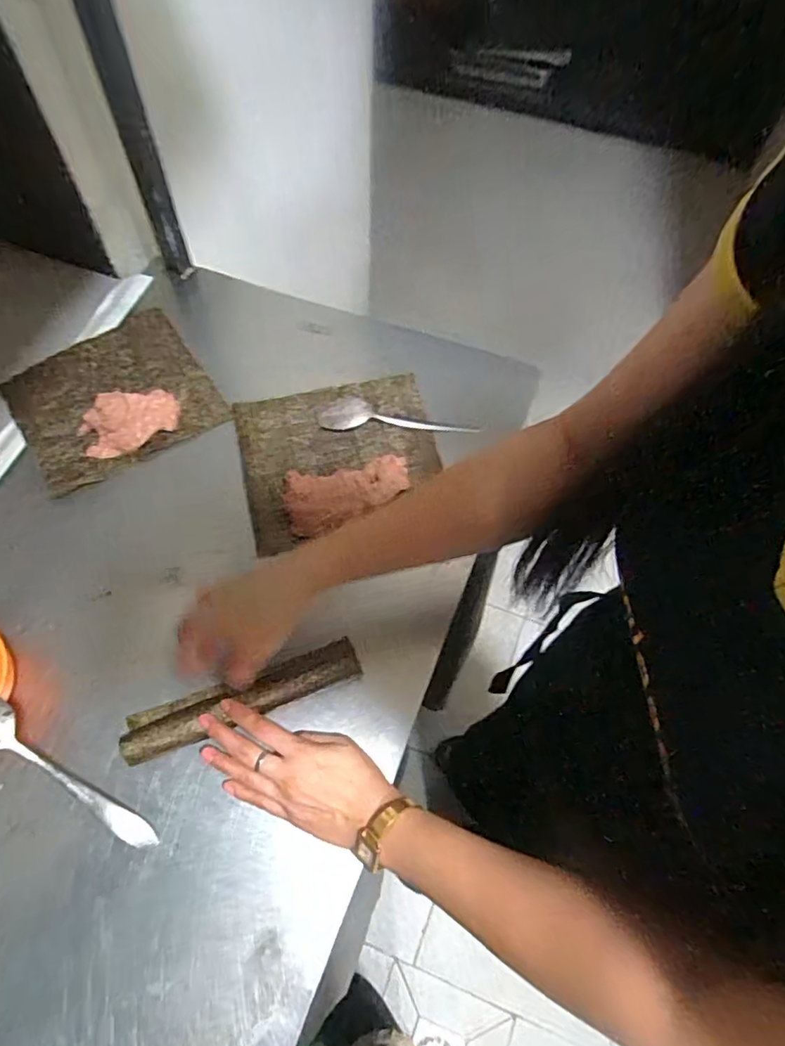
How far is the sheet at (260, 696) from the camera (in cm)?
47.3
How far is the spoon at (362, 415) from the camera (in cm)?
58.6
